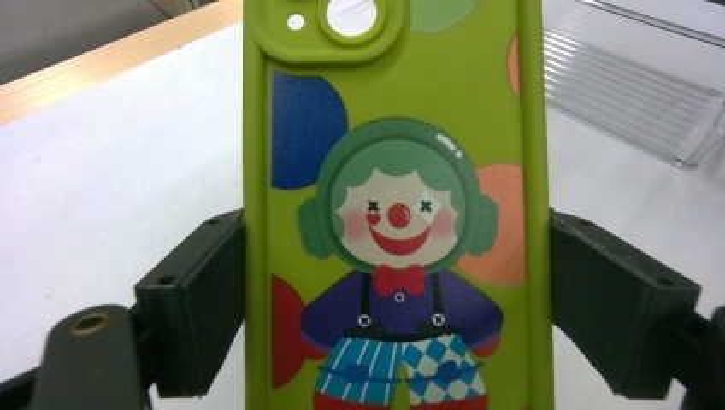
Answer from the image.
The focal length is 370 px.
The estimated distance from the clown at (397, 212) to point (724, 240) is 23.0 cm.
The distance from the camera to the clown at (397, 212) is 8.3 cm.
The vector from point (601, 318) to point (324, 101) has a length of 7.1 cm.
The camera sees point (324, 101) at a depth of 8.3 cm.
Measured from the camera, point (724, 240) is 20.6 cm away.
Point (601, 318) lies at roughly 6.9 cm from the camera.
Point (276, 374) appears at a camera distance of 8.3 cm.
Point (621, 43) is at a depth of 31.6 cm.
